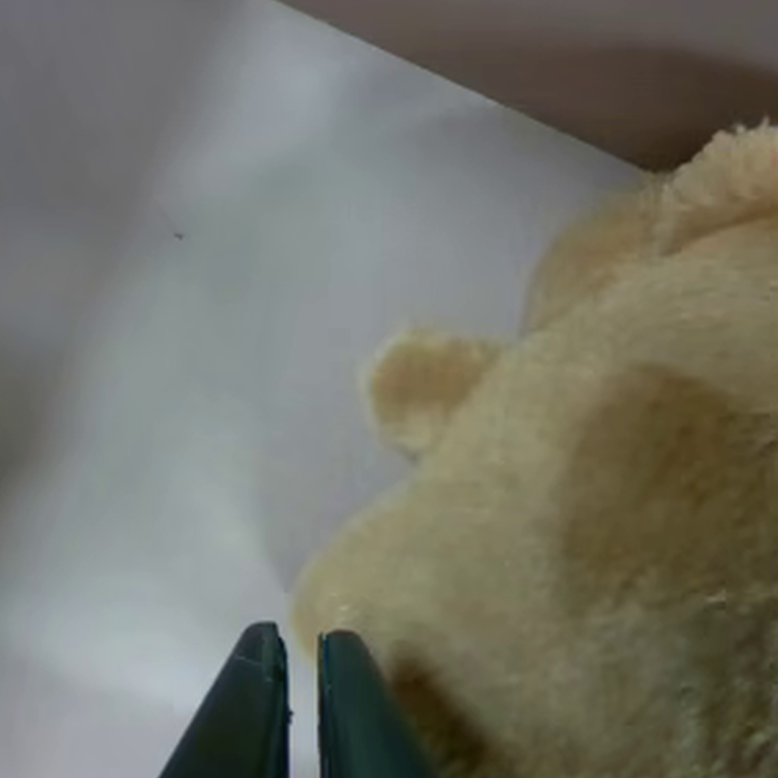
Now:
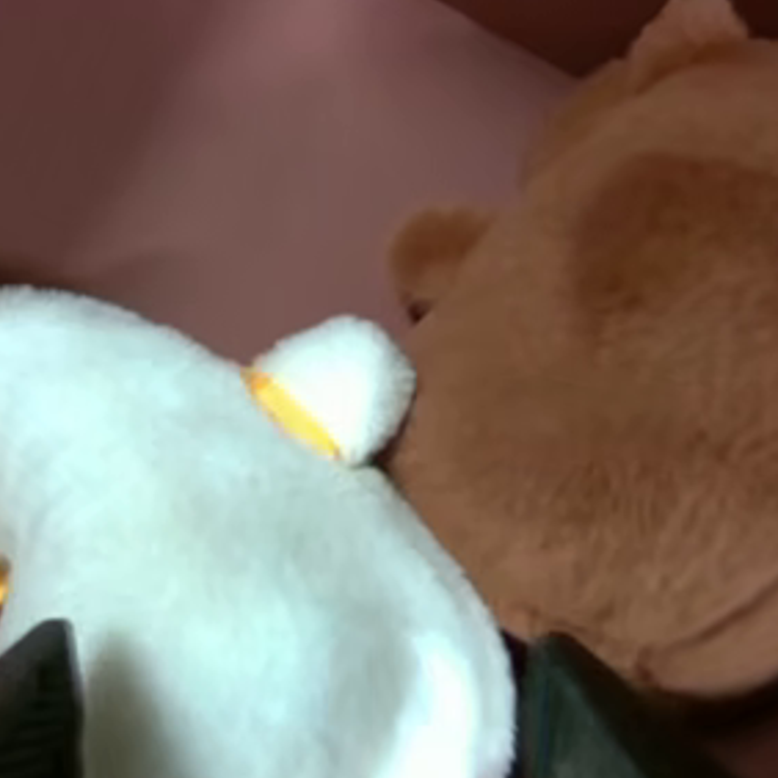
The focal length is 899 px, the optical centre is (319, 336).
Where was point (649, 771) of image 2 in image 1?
on the gripper
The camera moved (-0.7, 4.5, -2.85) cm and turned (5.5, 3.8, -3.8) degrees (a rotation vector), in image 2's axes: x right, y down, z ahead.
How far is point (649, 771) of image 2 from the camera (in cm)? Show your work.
Same point in image 1: it moves with the camera, so can't triangulate
Depth ~ 6.5 cm
